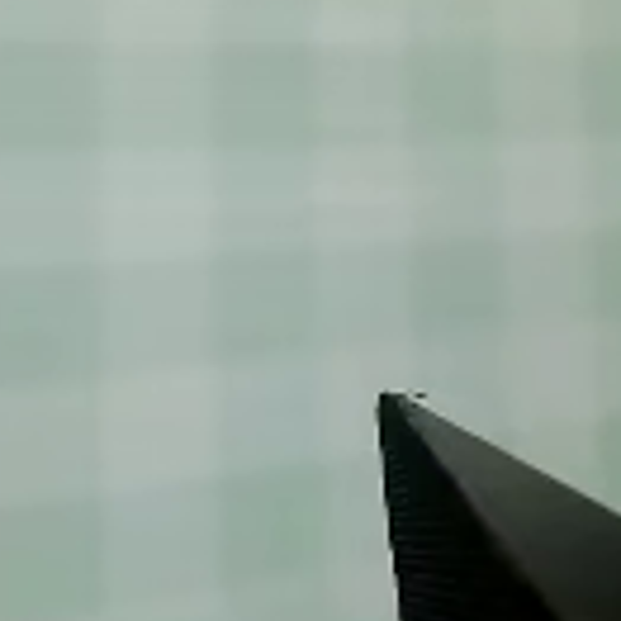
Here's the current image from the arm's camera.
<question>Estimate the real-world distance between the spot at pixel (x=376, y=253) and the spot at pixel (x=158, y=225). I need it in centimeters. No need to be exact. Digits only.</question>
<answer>8</answer>
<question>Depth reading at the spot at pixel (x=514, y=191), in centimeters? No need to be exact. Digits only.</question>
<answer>44</answer>
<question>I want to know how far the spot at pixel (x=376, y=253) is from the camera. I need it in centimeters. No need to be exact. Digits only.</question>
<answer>41</answer>
